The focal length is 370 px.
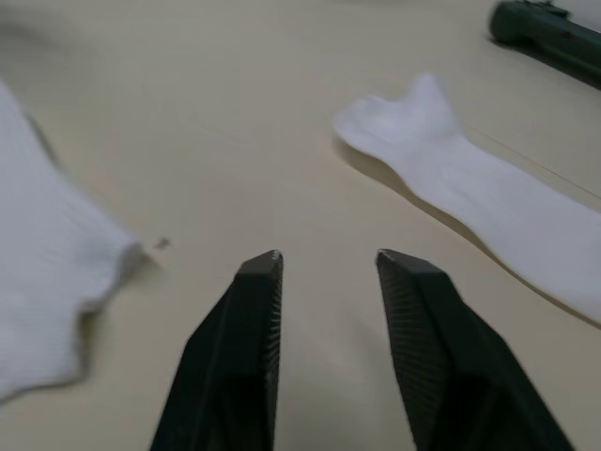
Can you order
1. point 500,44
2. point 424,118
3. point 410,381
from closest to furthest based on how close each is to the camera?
point 410,381, point 424,118, point 500,44

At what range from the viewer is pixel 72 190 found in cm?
16.9

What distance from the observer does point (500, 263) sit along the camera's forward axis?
17.8 centimetres

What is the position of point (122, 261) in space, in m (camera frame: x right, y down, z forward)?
(-0.071, 0.015, 0.147)

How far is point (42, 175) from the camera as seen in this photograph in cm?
17.4

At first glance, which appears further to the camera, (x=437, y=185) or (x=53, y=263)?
(x=437, y=185)

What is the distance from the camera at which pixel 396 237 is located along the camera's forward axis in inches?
7.09

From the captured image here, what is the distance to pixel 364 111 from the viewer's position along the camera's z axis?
25.0 centimetres

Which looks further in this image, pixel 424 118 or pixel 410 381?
pixel 424 118

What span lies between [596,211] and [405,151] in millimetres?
118

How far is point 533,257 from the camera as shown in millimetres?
182

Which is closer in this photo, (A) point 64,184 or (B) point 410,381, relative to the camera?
(B) point 410,381

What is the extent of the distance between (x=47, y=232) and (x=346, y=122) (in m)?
0.176

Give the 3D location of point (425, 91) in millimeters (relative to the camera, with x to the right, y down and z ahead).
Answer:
(89, -94, 259)

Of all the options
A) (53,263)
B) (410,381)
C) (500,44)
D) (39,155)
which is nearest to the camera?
(410,381)

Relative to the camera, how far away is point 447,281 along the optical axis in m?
0.073

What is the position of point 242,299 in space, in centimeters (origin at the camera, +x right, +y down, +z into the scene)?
(-1.1, 1.4, 7.0)

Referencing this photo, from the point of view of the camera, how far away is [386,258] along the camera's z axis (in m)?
0.095

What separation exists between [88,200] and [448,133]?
21.7 cm

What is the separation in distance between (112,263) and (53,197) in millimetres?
50

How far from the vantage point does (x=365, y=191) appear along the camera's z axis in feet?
0.654

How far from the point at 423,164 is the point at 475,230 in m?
0.052

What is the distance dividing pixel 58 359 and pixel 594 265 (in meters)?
0.240
